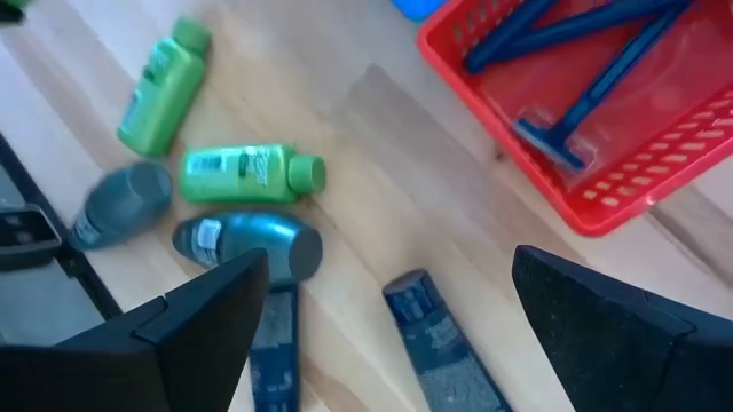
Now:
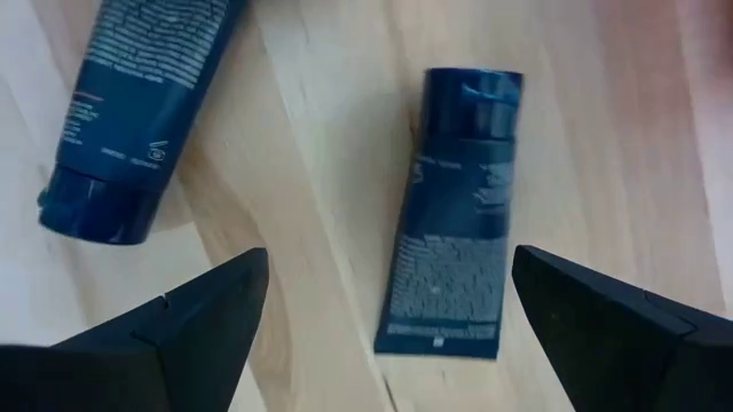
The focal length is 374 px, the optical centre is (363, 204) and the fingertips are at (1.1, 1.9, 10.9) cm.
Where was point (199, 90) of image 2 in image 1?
[295, 340]
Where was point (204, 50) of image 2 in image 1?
[290, 320]
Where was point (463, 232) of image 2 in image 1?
[441, 364]
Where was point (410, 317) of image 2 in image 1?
out of view
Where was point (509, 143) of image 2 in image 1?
[434, 311]
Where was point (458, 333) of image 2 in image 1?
out of view
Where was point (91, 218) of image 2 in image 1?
out of view
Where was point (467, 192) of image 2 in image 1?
[428, 346]
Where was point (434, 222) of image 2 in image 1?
[424, 364]
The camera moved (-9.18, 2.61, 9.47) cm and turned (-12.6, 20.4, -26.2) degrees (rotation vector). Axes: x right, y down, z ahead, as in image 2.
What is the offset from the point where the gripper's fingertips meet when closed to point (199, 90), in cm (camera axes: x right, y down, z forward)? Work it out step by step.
In image 1: (295, 340)
Lens distortion: small
Corrected for the turn = (295, 340) rotated by (12.6, -20.4, 26.2) degrees = (109, 188)
Parallax in y = 188 − 90 = 98 px
Pixels from centre = 188 − 204 = -16 px
Depth = (focal length × move down − pixels from centre × move ahead) ÷ parallax = (374 × 2.61 − (-16) × 9.47) ÷ 98 = (976.14 − (-151.52)) ÷ 98 = 1127.66 ÷ 98 = 11.5 cm
Right of the camera = (x − centre x) × depth ÷ focal length = (199 − 363) × 11.5 ÷ 374 = -5.0 cm
Down from the camera = (y − centre y) × depth ÷ focal length = (90 − 204) × 11.5 ÷ 374 = -3.5 cm
Offset = (right, down, depth) − fingertips = (-5.0, -3.5, 11.5) − (1.1, 1.9, 10.9) = (-6.1, -5.4, 0.6) cm
Is that point where the fingertips would close? no
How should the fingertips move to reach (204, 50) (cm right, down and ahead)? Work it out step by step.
In image 1: (290, 320)
Lens distortion: small
Corrected for the turn = (290, 320) rotated by (12.6, -20.4, 26.2) degrees = (111, 166)
Parallax in y = 166 − 50 = 116 px
Pixels from centre = 166 − 204 = -38 px
Depth = (focal length × move down − pixels from centre × move ahead) ÷ parallax = (374 × 2.61 − (-38) × 9.47) ÷ 116 = (976.14 − (-359.86)) ÷ 116 = 1336 ÷ 116 = 11.5 cm
Right of the camera = (x − centre x) × depth ÷ focal length = (204 − 363) × 11.5 ÷ 374 = -4.9 cm
Down from the camera = (y − centre y) × depth ÷ focal length = (50 − 204) × 11.5 ÷ 374 = -4.7 cm
Offset = (right, down, depth) − fingertips = (-4.9, -4.7, 11.5) − (1.1, 1.9, 10.9) = (-6.0, -6.6, 0.6) cm
Is that point where the fingertips would close? no
